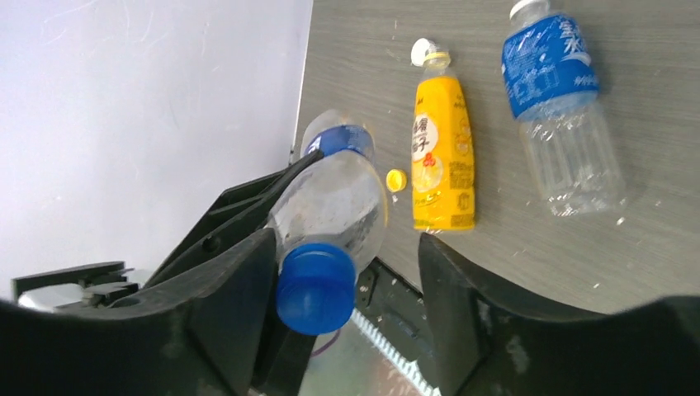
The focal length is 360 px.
Query: If the yellow plastic bottle at column 441, row 142 were in the middle of the frame, which direction, right or left, would the camera turn to put the blue cap at column 317, row 276 there instead?
Result: Left.
Query: Suppose the blue cap at column 317, row 276 and the big blue label at column 546, row 68 switched positions. On which side of the big blue label at column 546, row 68 would the blue cap at column 317, row 276 then be, left or right?
Result: Right.
Query: Applying a synthetic depth-of-field filter focused right near the lens, which would lose more detail, the big blue label at column 546, row 68 or the blue cap at column 317, row 276?
Result: The big blue label.
